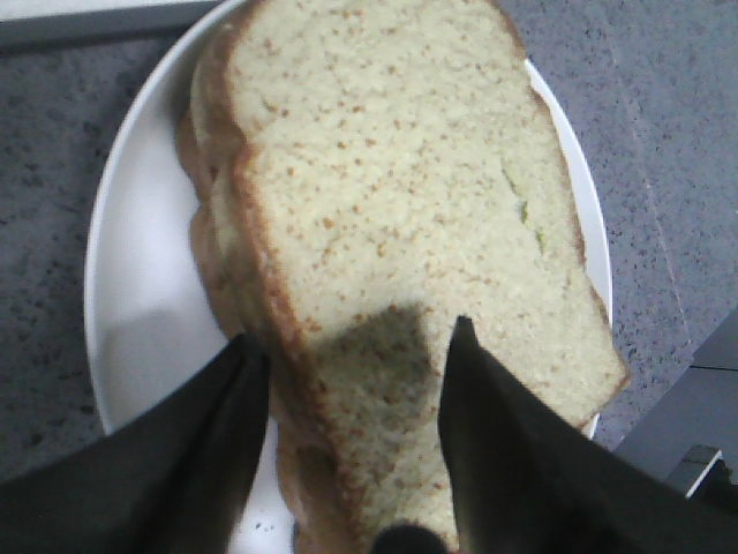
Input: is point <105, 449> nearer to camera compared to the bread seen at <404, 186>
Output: yes
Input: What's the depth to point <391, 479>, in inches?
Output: 5.1 inches
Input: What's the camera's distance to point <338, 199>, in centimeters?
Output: 12.6 centimeters
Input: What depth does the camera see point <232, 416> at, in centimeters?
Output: 9.5 centimeters
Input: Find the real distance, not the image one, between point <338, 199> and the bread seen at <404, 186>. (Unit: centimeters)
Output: 1.9 centimeters
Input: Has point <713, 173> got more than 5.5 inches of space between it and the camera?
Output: yes
